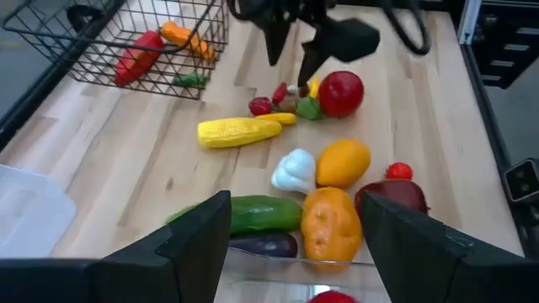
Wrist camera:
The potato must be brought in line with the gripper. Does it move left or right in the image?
Left
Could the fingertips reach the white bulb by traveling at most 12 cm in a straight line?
No
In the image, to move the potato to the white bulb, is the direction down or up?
Up
